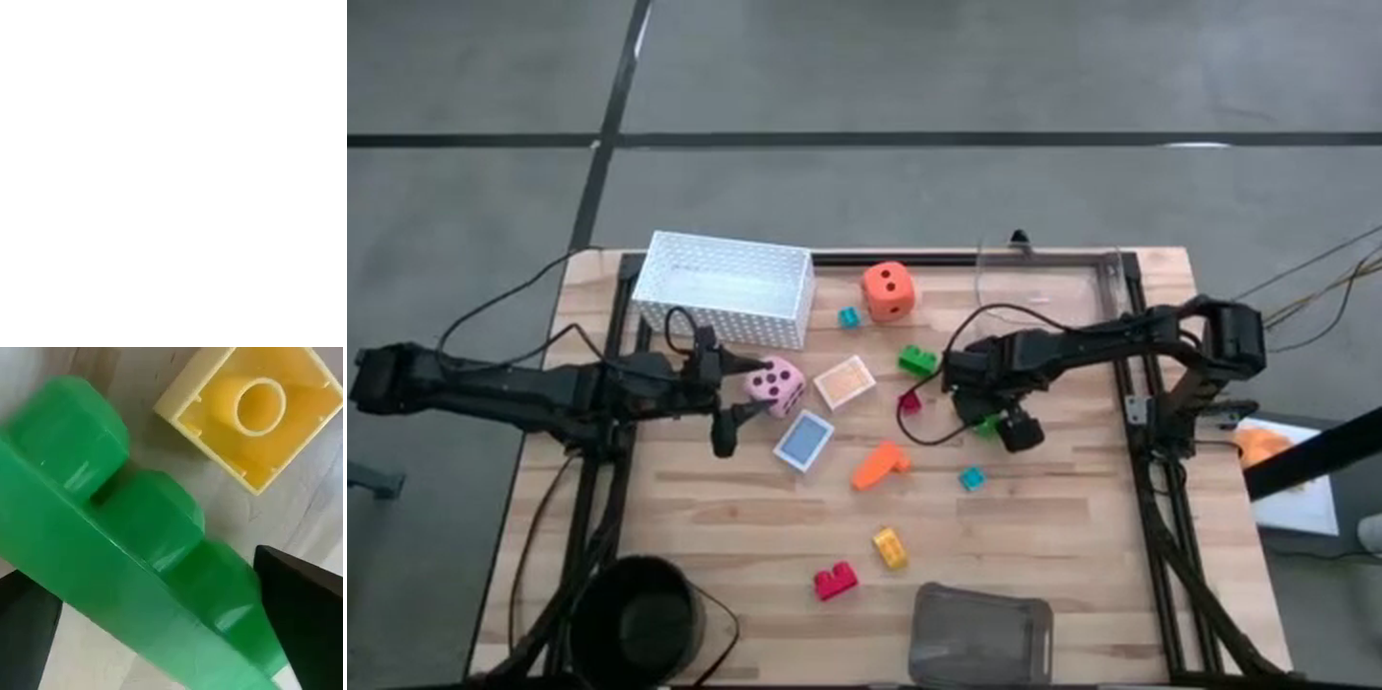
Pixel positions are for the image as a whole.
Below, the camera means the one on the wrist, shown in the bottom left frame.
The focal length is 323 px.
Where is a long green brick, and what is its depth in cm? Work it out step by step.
Location: (119, 571)
Edges: (80, 612), (176, 483)
Size in pixels = √((176 - 80)² + (612 - 483)²) = 161 px
Actual size ≈ 3.7 cm
Distance = focal length × actual size / size in pixels = 323 × 3.7 / 161 = 7.4 cm
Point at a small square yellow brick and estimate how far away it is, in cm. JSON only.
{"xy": [253, 408], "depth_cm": 7.3}
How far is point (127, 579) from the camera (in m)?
0.072
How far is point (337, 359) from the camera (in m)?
0.090
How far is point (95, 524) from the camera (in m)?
0.066
